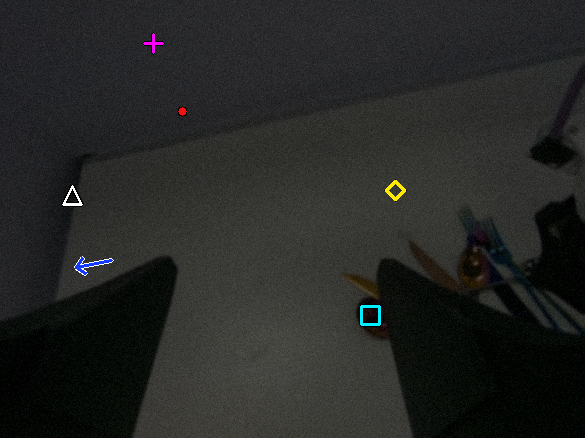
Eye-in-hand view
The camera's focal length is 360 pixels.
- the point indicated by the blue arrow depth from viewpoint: 20 inches
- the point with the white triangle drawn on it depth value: 25 inches
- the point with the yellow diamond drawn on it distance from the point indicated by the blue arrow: 19 inches
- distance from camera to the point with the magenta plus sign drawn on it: 20 inches
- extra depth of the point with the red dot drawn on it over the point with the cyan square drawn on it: 8 inches
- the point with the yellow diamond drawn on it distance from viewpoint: 20 inches
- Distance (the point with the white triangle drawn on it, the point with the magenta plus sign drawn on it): 13 inches
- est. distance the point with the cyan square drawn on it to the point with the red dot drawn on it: 18 inches
